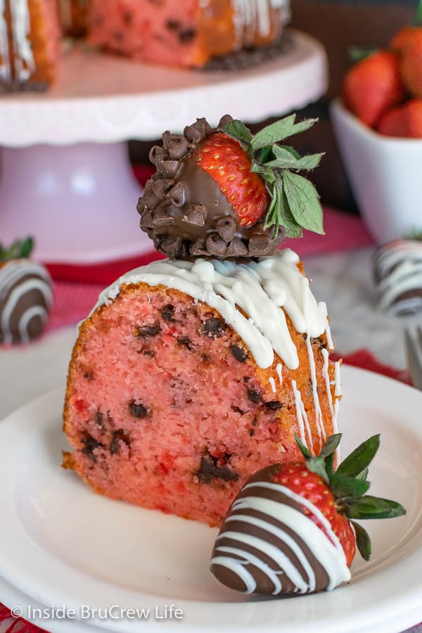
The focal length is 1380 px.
(1) Taking the chocolate covered strawberry seen at (300,524) as the closer one, how much farther is the chocolate chip in cake seen at (215,469) in millimeters? Roughly is fine.
Solution: 63 millimeters.
(2) For this image, determine the depth of the chocolate covered strawberry with chocolate chips seen at (229,190). Use millimeters. Roughly is fine.
Solution: 424 millimeters.
(3) i need the depth for the slice of bundt cake seen at (198,382)
Use millimeters. Roughly is fine.
Solution: 441 millimeters.
(4) In terms of distance from the camera, does the point at (178,487) exceed the point at (351,531)? (Y/N)
Solution: Y.
(5) At what distance from the camera does the point at (188,397) appear in millimeters? Roughly is fine.
Solution: 446 millimeters.
